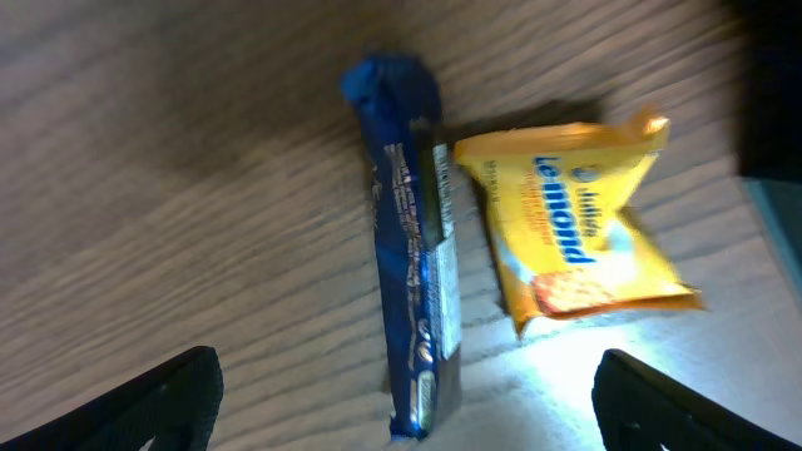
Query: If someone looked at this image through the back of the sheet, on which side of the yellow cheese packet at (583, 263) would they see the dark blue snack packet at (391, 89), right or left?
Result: Right.
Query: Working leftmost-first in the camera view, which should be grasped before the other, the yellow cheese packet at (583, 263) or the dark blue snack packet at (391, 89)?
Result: The dark blue snack packet.
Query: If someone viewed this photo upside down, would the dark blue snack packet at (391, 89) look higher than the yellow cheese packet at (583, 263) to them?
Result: No.
